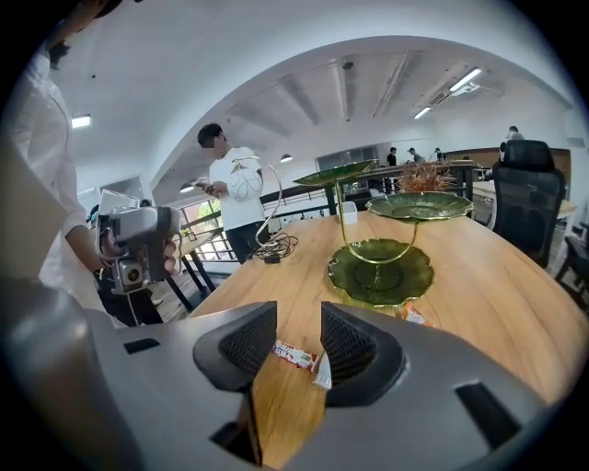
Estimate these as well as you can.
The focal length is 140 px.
- depth from camera for the red-white sachet at <293, 356>
Report lengths in inches.
- Approx. 7.1 inches
- Depth difference? the spot at pixel <278, 285> vs. the spot at pixel <307, 305>. Report lengths in inches.
- Approx. 3.7 inches
- Distance of the spot at pixel <319, 306> from the lens (inches)?
- Approx. 11.0 inches
- When you look at this photo, can you tell me which of the two, the spot at pixel <396, 248> or the spot at pixel <383, 165>, is positioned farther away from the camera that took it?
- The spot at pixel <383, 165>
